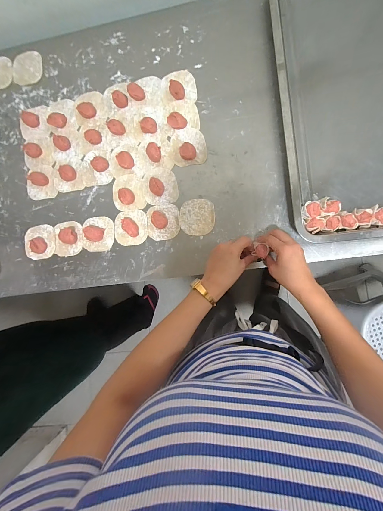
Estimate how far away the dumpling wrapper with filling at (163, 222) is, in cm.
49.0
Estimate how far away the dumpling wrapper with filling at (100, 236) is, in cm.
51.5
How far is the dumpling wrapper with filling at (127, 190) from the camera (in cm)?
50.2
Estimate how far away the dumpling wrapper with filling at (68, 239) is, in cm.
52.2
